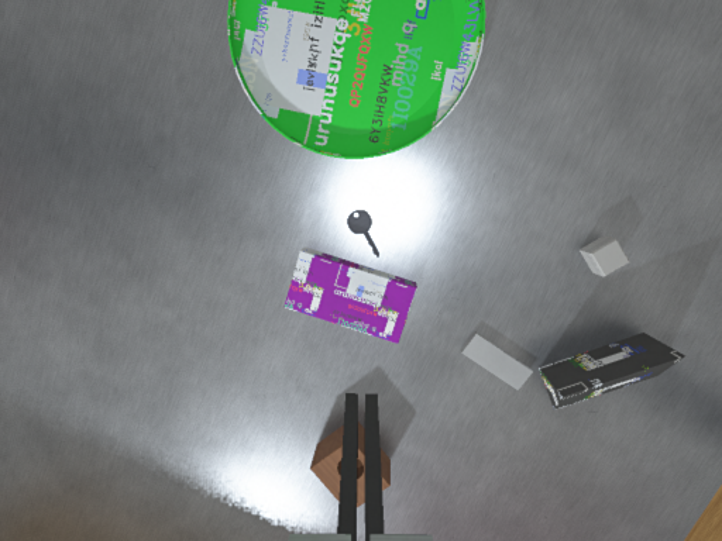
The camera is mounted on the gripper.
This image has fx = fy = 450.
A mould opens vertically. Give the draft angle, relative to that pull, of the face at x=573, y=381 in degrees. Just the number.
0
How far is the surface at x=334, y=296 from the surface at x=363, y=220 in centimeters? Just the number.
7.8
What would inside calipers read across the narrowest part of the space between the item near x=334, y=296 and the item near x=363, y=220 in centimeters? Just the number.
1.2
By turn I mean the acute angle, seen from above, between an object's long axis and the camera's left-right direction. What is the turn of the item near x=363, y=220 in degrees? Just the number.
53
